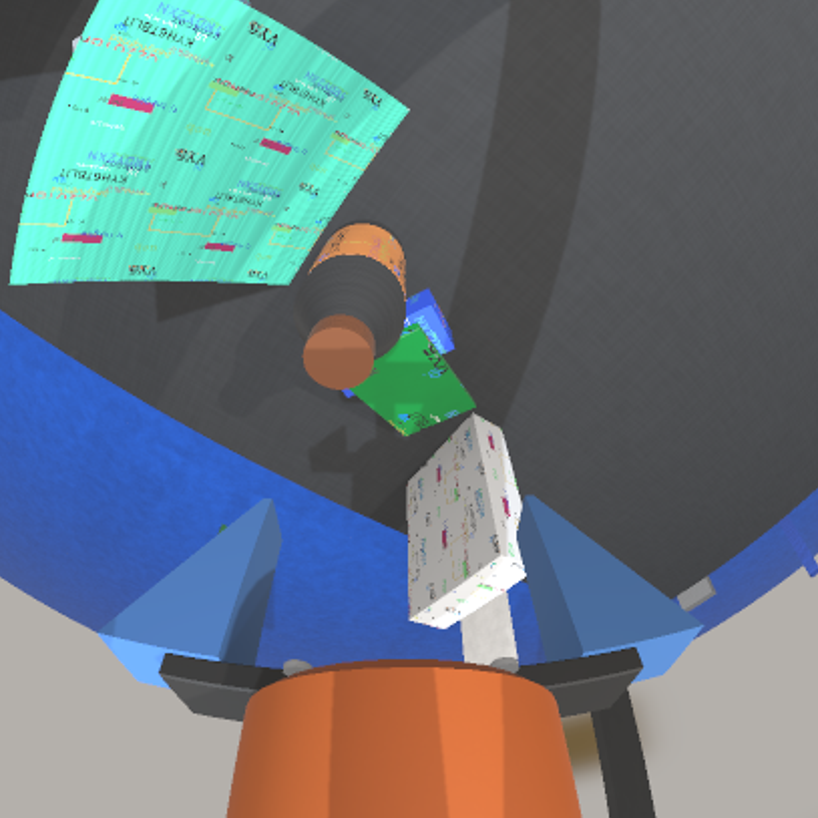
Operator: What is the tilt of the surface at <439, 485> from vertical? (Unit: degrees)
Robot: 0 deg
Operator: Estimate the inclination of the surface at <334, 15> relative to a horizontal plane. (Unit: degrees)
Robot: 0 deg
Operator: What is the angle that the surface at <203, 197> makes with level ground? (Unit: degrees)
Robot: 52 deg
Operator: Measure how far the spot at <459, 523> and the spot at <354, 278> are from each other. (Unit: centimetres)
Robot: 20.0 cm
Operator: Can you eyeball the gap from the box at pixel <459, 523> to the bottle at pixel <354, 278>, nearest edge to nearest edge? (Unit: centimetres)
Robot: 13.3 cm
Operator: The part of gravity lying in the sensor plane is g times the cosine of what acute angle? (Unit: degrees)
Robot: 54 deg
